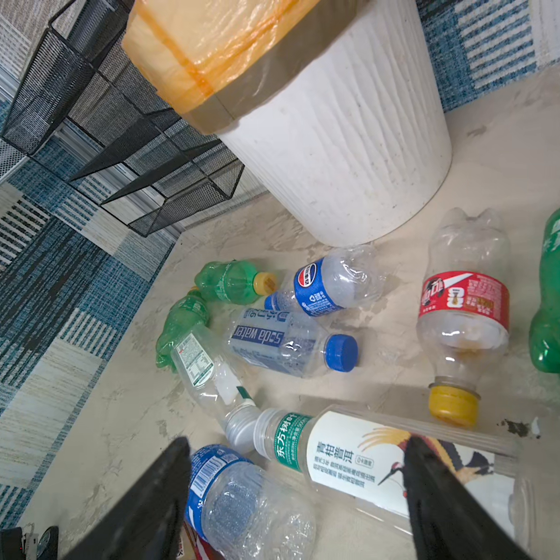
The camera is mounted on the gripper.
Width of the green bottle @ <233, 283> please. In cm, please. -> Something like 5.7cm.
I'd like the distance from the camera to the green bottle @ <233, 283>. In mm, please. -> It's about 443mm away.
